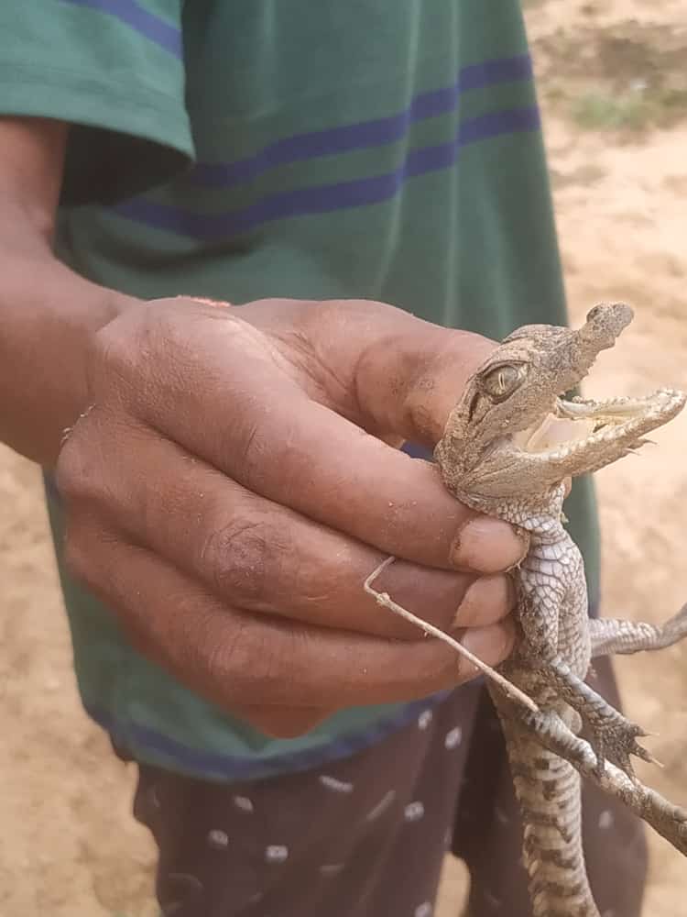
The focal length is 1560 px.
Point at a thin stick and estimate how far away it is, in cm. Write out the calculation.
Pixel: (445, 638)
Edge pixels: (368, 578), (537, 712)
Span in pixels = √((537 - 368)² + (712 - 578)²) = 216 px
Real span ≈ 4.3 cm
Distance = focal length × real span / span in pixels = 1560 × 4.3 / 216 = 31.1 cm
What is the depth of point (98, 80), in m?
0.332
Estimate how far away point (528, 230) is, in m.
0.425
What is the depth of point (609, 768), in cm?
36.6
